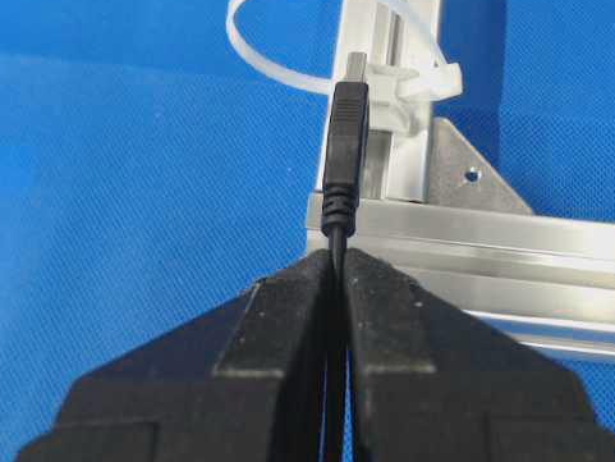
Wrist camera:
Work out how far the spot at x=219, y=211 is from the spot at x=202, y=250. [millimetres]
13mm
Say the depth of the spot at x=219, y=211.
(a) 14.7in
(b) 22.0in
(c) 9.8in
(c) 9.8in
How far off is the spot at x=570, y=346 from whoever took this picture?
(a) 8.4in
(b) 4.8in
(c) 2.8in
(a) 8.4in
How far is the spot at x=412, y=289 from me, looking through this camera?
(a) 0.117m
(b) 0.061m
(a) 0.117m
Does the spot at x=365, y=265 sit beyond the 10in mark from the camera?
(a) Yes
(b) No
(b) No
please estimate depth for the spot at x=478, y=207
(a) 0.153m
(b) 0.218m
(b) 0.218m
